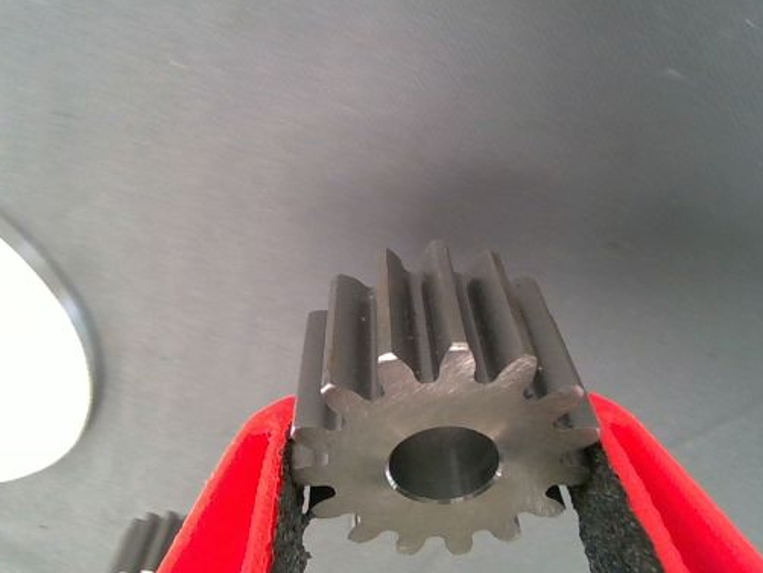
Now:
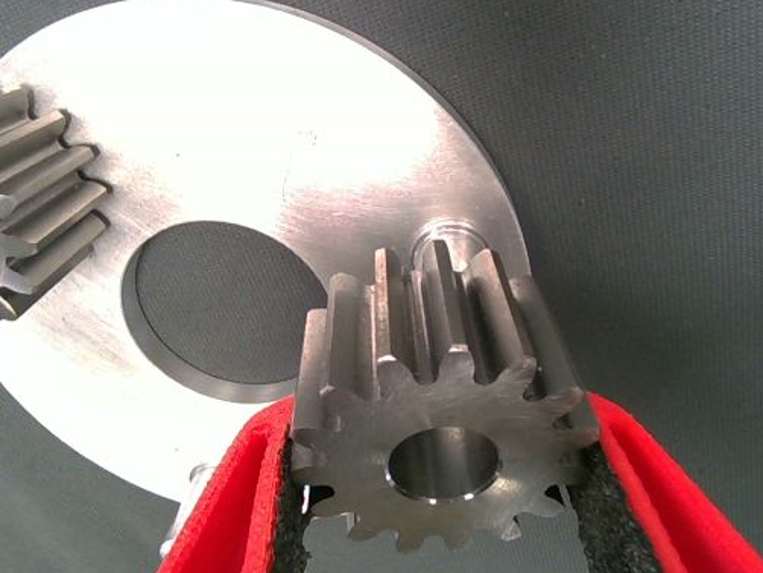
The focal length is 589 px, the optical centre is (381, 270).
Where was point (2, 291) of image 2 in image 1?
out of view
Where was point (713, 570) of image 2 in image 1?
on the gripper
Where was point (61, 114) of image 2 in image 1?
out of view
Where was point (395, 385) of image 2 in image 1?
moved
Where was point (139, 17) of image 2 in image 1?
out of view
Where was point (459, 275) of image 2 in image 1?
on the gripper
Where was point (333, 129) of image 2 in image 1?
out of view
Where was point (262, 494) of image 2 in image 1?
on the gripper
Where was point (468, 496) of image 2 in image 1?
moved
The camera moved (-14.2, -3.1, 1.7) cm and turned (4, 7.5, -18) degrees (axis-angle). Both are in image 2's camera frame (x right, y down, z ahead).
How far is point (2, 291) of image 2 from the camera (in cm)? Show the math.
Match in image 1: out of view, so can't triangulate
Depth by eye ~ 10.3 cm
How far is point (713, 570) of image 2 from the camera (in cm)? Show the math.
Match in image 1: it moves with the camera, so can't triangulate
Depth by eye ~ 6.4 cm
